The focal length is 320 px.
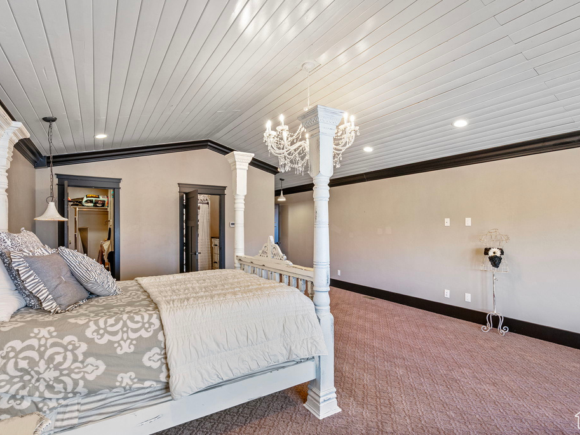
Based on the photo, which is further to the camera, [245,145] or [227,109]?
[245,145]

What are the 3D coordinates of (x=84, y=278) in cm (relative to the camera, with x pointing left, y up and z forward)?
(129, -38, 195)

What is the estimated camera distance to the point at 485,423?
7.01 feet

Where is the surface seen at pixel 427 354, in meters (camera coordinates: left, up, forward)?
(-1.38, -1.37, 3.26)

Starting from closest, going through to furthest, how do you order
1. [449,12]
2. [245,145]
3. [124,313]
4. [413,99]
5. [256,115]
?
[124,313] < [449,12] < [413,99] < [256,115] < [245,145]

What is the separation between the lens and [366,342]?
140 inches

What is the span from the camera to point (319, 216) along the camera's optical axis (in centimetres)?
226

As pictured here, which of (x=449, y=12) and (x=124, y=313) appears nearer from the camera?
(x=124, y=313)

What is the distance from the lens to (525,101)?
3.03m

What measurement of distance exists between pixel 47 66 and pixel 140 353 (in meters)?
1.89

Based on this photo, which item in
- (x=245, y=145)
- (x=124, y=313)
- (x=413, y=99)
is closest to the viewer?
(x=124, y=313)

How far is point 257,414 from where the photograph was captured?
220 centimetres

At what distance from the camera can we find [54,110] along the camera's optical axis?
2.77 meters

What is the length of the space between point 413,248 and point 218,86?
12.3ft

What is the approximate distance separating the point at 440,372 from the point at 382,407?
34.1 inches

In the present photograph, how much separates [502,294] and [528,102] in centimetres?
230

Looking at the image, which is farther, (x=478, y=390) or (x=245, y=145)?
(x=245, y=145)

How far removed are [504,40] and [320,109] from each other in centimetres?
141

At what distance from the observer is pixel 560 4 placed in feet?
6.46

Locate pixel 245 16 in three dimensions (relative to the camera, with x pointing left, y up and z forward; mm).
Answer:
(277, 1244, 1955)

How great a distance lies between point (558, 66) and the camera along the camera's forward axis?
252cm

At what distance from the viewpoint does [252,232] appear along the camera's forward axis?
236 inches

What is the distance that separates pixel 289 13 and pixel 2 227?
282cm
